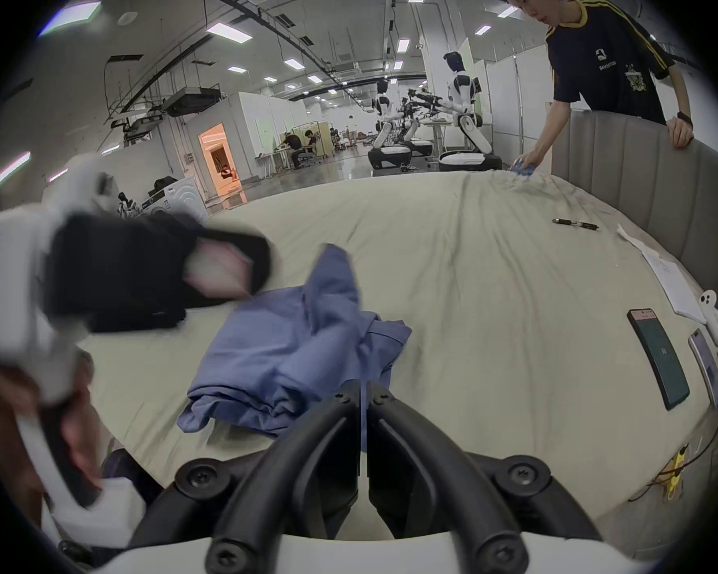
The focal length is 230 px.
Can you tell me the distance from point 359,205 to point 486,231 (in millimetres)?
372

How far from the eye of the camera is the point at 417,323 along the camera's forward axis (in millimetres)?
253

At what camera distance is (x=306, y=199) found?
2.719 ft

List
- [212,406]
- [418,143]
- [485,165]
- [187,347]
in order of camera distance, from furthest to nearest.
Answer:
1. [418,143]
2. [485,165]
3. [187,347]
4. [212,406]

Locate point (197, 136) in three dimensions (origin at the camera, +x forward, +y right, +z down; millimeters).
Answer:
(5137, -5336, -4975)

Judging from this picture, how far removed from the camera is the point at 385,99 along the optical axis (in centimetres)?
276.3

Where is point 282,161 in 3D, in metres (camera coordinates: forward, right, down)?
(6.539, -2.556, -4.171)

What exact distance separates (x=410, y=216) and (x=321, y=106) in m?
8.170

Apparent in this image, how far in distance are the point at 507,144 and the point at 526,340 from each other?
394.5cm

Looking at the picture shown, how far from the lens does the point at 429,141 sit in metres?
4.168

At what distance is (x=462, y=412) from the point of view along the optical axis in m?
0.163

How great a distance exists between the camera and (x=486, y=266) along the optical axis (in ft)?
1.020

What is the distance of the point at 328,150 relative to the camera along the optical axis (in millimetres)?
6456

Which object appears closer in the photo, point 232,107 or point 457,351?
point 457,351

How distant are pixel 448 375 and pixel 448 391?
17 mm

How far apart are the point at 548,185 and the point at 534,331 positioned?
0.793 meters

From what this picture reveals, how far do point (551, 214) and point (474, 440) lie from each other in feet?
1.860

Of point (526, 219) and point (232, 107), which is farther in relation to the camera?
point (232, 107)

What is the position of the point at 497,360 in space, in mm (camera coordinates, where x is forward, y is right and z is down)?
(193, 138, 74)

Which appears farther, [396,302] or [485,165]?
[485,165]

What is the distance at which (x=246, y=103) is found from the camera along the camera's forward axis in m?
4.911

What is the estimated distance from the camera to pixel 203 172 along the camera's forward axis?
5.886 m

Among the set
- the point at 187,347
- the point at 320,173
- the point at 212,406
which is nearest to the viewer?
the point at 212,406
